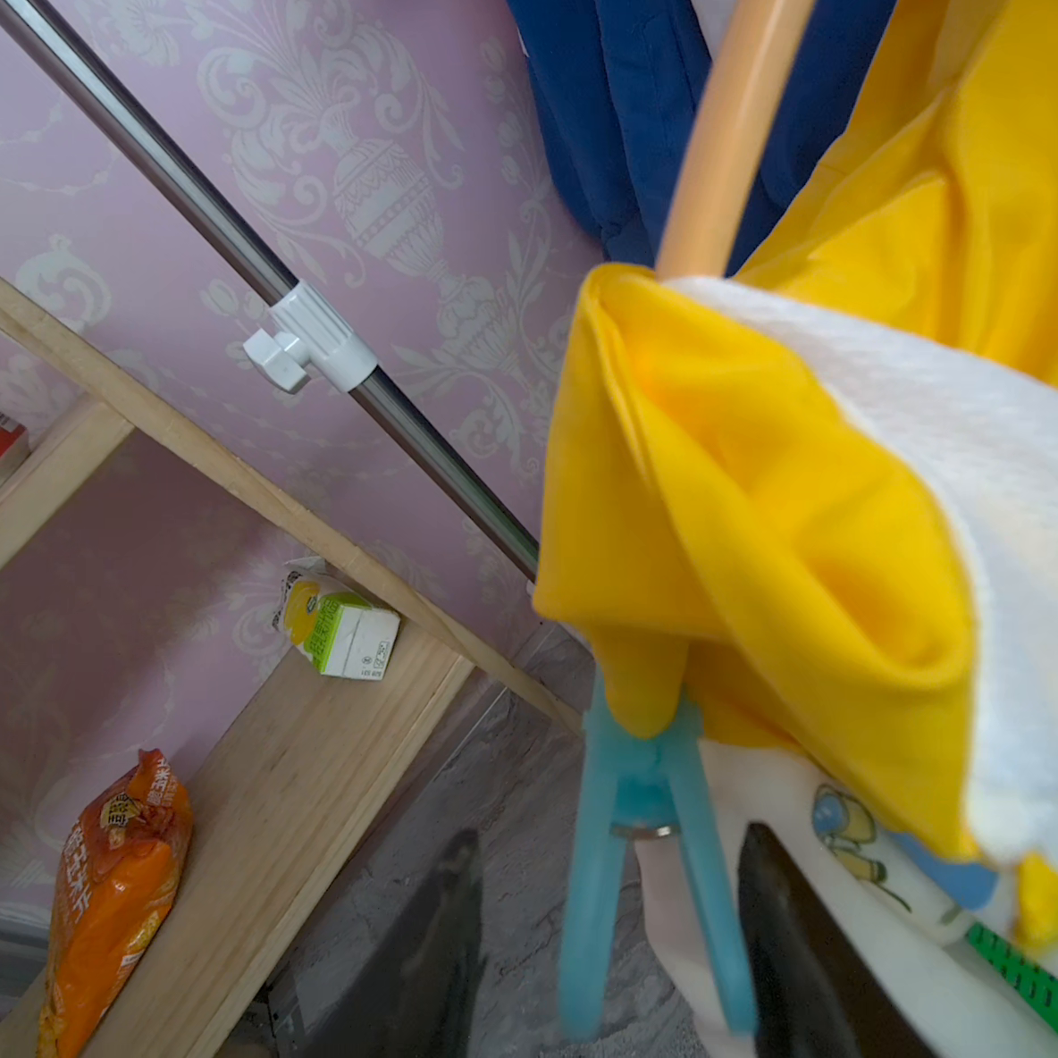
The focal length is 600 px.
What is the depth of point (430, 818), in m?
0.59
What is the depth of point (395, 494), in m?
0.56
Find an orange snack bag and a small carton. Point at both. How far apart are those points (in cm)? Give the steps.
Orange snack bag: pixel (127, 843), depth ≈ 35.7 cm
Small carton: pixel (341, 631), depth ≈ 38.3 cm
Offset in the image plane ≈ 16.3 cm
Depth offset = 38.3 − 35.7 = 2.6 cm
Distance = √(offset in the image plane² + depth offset²) = √(16.3² + 2.6²) = 16.5 cm
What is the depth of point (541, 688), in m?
0.43
